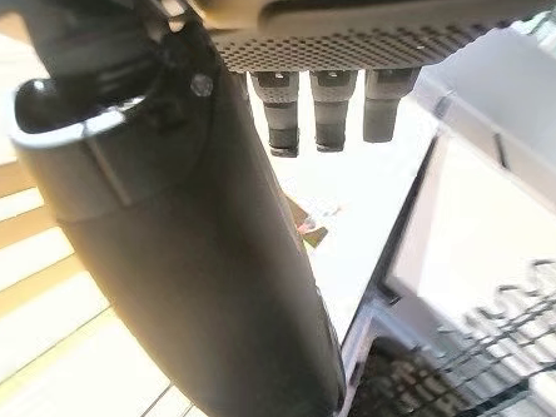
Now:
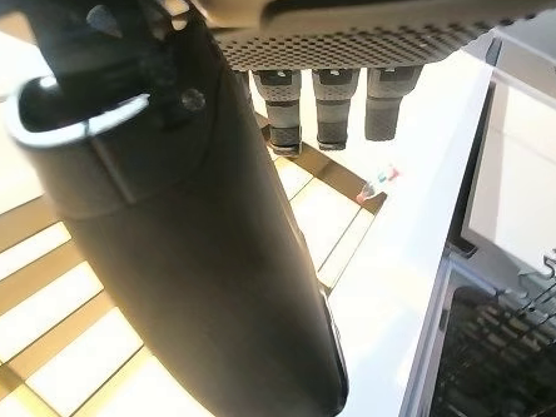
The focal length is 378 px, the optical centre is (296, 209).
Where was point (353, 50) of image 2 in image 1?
on the gripper
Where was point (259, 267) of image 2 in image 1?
on the gripper
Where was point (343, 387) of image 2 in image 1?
on the gripper
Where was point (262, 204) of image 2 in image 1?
on the gripper
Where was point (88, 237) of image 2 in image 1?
on the gripper
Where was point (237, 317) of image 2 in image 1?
on the gripper
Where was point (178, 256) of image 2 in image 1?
on the gripper
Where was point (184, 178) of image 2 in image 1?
on the gripper
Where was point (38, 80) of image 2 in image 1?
on the gripper
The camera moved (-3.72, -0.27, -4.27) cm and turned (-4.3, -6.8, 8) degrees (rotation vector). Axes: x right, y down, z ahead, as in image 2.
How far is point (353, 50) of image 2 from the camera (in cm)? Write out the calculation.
Same point in image 1: it moves with the camera, so can't triangulate
Depth by eye ≈ 8.0 cm
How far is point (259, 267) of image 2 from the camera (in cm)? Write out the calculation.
Same point in image 1: it moves with the camera, so can't triangulate
Depth by eye ≈ 7.0 cm
